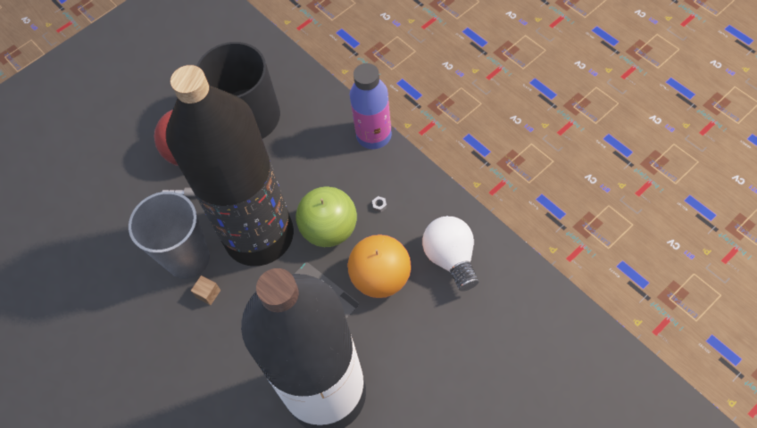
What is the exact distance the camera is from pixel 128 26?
1.135 meters

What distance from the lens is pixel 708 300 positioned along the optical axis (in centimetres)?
171.1

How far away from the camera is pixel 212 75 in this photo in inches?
39.65

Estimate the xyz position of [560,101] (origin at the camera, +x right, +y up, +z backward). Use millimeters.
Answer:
(461, 287, -1980)

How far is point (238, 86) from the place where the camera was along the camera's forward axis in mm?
1054

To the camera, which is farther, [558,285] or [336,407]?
[558,285]

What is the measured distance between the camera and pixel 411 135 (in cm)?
196.2

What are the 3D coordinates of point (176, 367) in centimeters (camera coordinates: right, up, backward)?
(-23.1, -17.6, -89.1)

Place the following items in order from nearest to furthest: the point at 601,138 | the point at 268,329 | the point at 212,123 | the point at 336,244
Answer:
the point at 268,329, the point at 212,123, the point at 336,244, the point at 601,138

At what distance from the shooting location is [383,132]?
0.984 m

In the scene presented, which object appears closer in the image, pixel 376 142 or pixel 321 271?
pixel 321 271

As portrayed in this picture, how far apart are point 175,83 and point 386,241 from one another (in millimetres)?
306

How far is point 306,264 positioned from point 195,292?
0.133m

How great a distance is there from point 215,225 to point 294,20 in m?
1.411

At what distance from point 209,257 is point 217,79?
239mm

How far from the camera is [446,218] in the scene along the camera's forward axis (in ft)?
2.943

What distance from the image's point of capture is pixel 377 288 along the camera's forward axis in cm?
86.9
